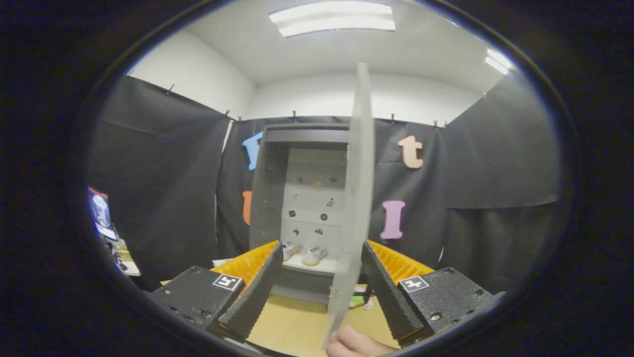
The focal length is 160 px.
i need the depth for the spot at [226, 134]
Measure in inches. 49.9 inches
i need the depth for the spot at [411, 172]
Measure in inches. 39.0 inches
i need the depth for the spot at [405, 163]
Measure in inches. 39.5 inches
i need the depth for the spot at [405, 143]
Measure in inches. 40.4 inches
i need the depth for the spot at [379, 148]
Measure in inches. 42.4 inches
i need the depth for the spot at [215, 248]
Measure in inches. 40.2 inches
depth from camera for the spot at [303, 210]
Measure in inches. 32.6 inches
